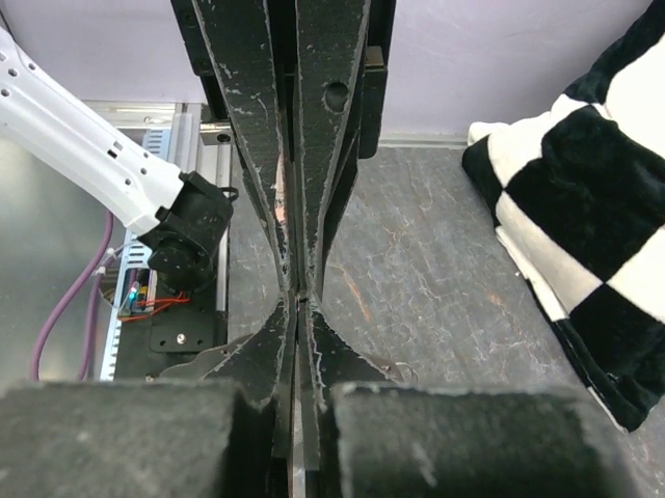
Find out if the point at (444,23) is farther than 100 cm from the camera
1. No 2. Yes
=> 1.
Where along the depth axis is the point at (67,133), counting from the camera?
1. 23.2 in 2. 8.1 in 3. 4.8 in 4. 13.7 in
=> 4.
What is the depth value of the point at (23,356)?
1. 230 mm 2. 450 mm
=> 2.
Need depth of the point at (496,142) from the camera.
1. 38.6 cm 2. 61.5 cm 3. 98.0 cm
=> 2.
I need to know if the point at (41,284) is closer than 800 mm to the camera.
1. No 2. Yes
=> 2.
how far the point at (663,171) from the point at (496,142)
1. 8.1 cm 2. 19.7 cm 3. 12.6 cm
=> 2.
